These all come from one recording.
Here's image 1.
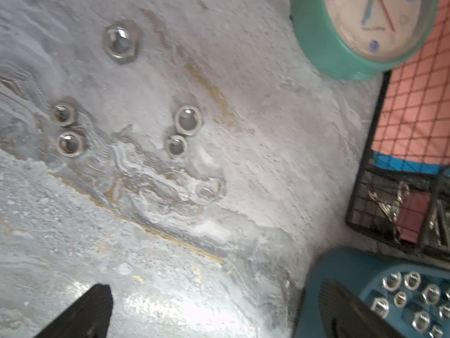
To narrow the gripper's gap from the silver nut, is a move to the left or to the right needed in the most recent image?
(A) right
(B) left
(B) left
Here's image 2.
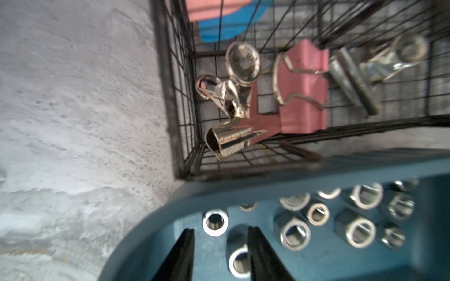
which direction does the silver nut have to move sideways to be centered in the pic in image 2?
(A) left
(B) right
(A) left
